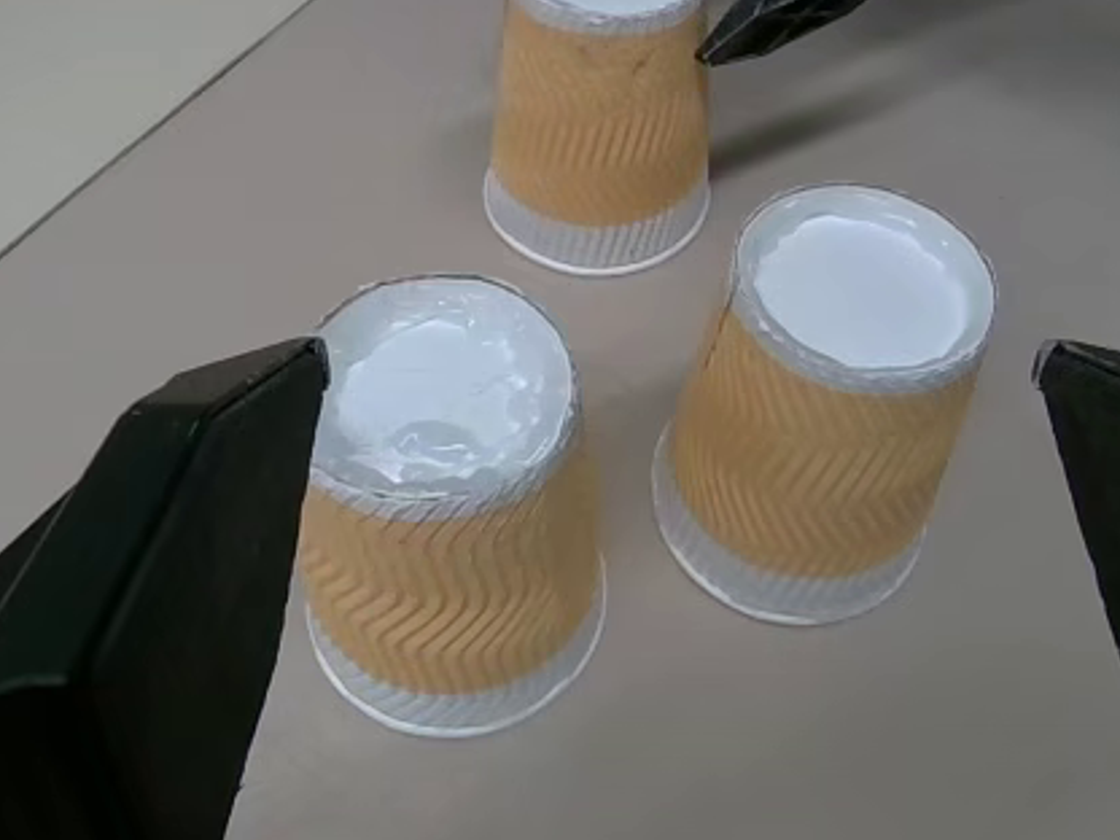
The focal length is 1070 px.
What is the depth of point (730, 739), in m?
0.229
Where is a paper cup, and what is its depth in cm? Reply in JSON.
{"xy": [800, 456], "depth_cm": 21.3}
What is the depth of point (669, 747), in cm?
22.8
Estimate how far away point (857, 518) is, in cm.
22.3
